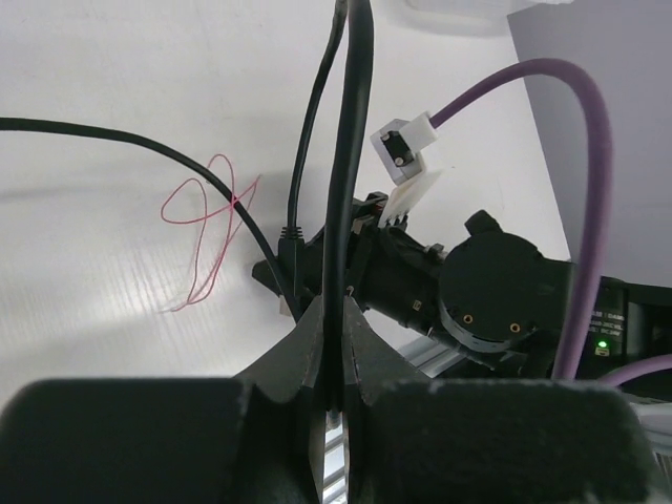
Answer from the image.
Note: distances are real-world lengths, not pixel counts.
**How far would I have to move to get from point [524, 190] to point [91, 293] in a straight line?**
Close to 22.8 inches.

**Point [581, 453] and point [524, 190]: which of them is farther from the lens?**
That's point [524, 190].

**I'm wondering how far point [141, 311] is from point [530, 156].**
23.5 inches

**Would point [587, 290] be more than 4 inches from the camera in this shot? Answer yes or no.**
yes

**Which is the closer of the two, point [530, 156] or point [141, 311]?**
Point [141, 311] is closer.

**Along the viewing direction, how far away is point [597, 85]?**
It's about 24.9 inches away.

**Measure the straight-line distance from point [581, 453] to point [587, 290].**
~5.2 inches

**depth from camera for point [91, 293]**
It's about 12.0 inches away.

